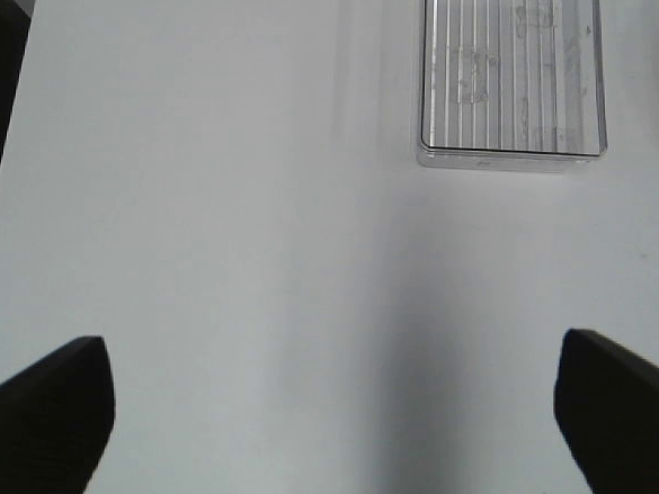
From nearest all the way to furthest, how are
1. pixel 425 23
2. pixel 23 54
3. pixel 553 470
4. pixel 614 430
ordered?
pixel 614 430 → pixel 553 470 → pixel 425 23 → pixel 23 54

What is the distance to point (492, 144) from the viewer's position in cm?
44.4

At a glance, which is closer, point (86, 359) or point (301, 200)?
point (86, 359)

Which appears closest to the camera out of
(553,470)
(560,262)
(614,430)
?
(614,430)

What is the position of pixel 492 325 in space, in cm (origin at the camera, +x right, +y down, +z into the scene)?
(12.2, 5.9, 41.8)

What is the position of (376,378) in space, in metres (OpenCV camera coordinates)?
(0.035, 0.096, 0.410)

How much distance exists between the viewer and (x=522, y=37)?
1.509 feet

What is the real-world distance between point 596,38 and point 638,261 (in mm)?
171

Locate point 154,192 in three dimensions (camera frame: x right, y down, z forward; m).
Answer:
(-0.137, -0.042, 0.437)

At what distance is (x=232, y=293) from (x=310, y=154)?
12.5cm

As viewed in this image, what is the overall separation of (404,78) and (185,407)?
12.10 inches

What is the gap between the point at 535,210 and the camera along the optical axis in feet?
1.43

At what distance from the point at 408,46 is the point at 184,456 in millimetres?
361

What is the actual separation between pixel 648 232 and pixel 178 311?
365mm

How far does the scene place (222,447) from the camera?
40.1cm

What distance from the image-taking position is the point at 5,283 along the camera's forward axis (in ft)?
1.39

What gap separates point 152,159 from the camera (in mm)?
442

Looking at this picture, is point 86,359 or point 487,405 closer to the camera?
point 86,359

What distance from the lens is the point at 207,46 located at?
0.46 meters

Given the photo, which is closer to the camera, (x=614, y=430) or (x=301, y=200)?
(x=614, y=430)

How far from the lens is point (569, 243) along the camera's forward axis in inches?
16.95

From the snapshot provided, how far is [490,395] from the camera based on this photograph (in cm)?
40.8

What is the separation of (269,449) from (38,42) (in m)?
0.37
